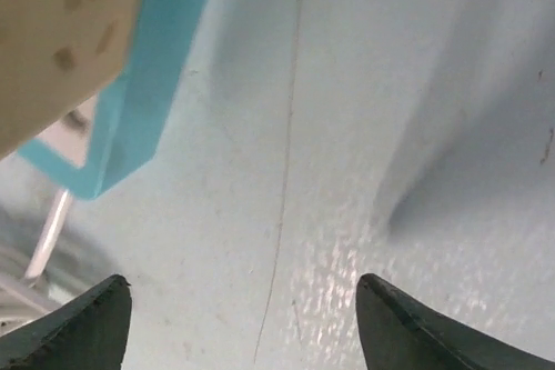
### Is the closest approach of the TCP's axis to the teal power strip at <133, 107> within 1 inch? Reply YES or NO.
NO.

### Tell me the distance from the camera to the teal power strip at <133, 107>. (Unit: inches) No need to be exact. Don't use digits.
Six inches.

